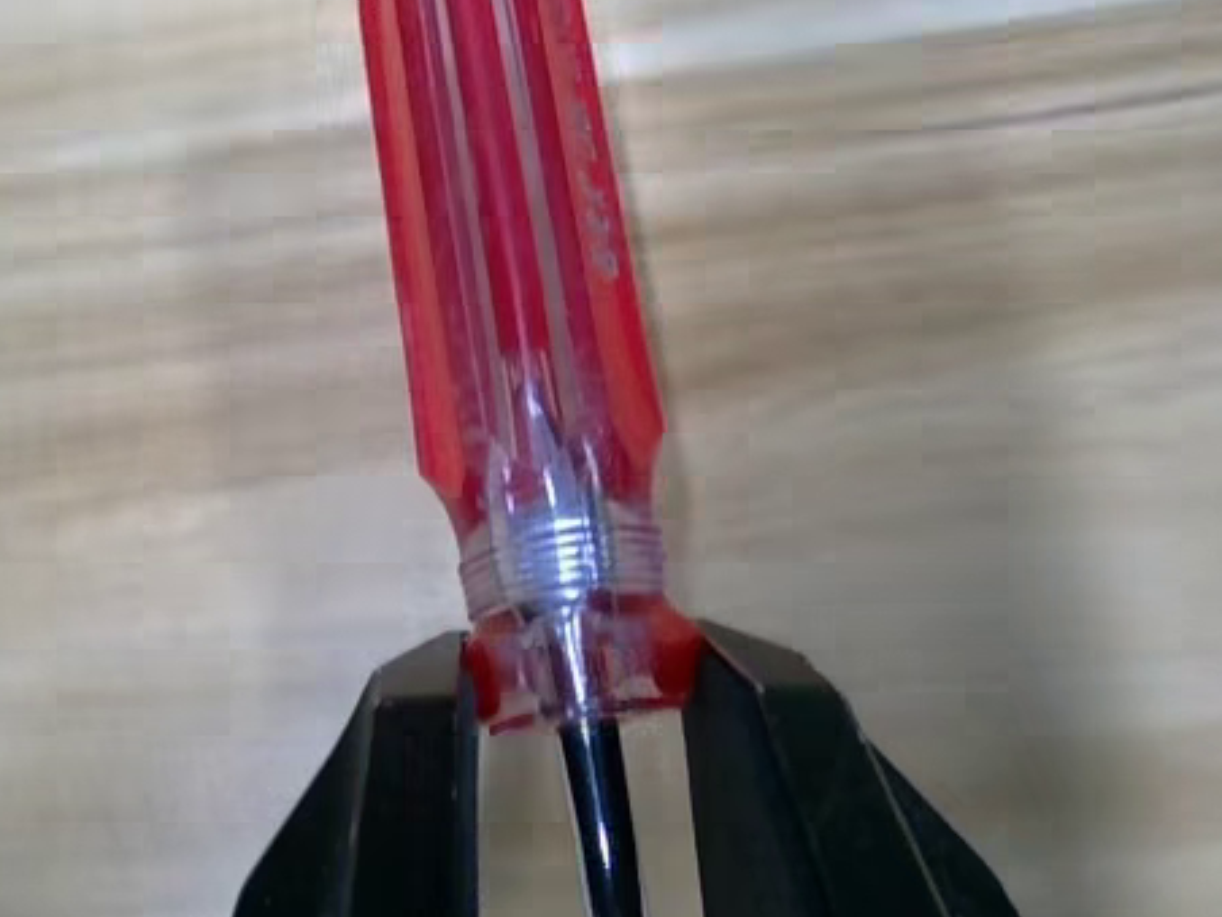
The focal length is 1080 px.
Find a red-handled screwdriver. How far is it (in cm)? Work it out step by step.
Location: (528, 361)
Opposite edges: (467, 592), (664, 561)
Apparent size = sqrt((664 - 467)**2 + (592 - 561)**2) = 199 px
Real size ~ 1.9 cm
Distance = focal length * real size / apparent size = 1080 * 1.9 / 199 = 10.3 cm
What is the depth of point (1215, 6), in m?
0.137
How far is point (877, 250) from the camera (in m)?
0.135
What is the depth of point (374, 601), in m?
0.131
